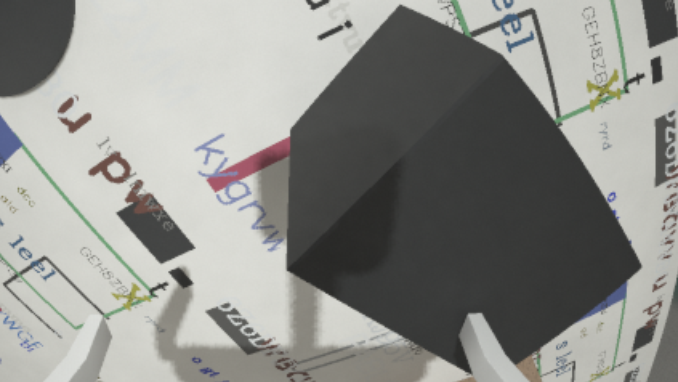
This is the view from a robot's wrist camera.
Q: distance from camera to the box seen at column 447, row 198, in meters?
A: Approximately 0.096 meters
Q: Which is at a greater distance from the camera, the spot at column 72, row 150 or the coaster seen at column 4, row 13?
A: The spot at column 72, row 150
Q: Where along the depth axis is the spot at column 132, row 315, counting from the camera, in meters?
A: Approximately 0.237 meters
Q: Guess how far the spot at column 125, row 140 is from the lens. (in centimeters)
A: Approximately 17.8 centimeters
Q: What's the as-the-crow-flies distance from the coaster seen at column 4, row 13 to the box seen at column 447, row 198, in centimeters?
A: Approximately 19.4 centimeters
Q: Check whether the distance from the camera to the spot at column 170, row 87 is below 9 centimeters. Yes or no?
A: No
